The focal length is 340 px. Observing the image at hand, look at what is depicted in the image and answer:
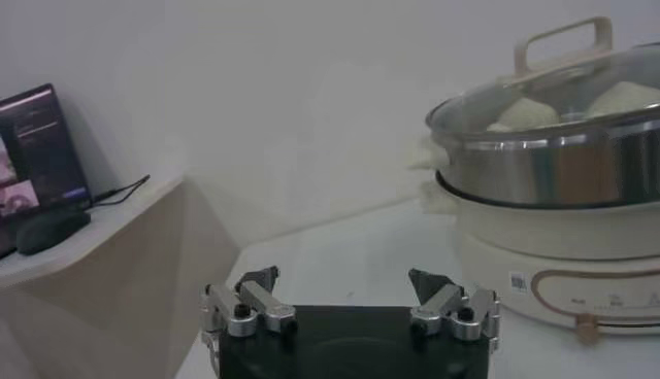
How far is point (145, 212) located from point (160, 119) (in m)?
0.219

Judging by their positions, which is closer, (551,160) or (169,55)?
(551,160)

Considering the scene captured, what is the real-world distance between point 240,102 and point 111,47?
270 millimetres

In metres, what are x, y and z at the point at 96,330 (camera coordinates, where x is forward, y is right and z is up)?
(0.895, -0.627, -0.371)

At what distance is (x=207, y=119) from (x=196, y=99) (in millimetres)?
45

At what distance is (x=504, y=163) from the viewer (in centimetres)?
30.3

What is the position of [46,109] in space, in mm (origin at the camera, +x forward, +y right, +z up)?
(680, -577, 165)

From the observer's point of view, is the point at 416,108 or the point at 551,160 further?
the point at 416,108

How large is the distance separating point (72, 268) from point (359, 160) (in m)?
0.753

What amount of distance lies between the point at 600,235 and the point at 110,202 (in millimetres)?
754

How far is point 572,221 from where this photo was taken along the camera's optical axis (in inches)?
11.32

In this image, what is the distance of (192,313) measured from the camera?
2.838ft

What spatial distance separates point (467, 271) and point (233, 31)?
57.7 centimetres

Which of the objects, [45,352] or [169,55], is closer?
[169,55]

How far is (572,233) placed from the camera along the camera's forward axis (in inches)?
11.48

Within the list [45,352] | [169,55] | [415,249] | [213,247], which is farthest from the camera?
[45,352]

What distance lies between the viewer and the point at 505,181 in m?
0.310

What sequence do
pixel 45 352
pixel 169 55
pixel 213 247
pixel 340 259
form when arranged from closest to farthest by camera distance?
pixel 340 259 → pixel 169 55 → pixel 213 247 → pixel 45 352

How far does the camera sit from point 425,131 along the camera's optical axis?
68.0 centimetres

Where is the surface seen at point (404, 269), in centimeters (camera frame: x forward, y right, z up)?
(52.1, 11.2, -12.0)

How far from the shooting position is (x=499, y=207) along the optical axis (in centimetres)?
31.9

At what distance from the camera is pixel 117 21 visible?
25.25 inches

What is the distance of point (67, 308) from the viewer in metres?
0.875
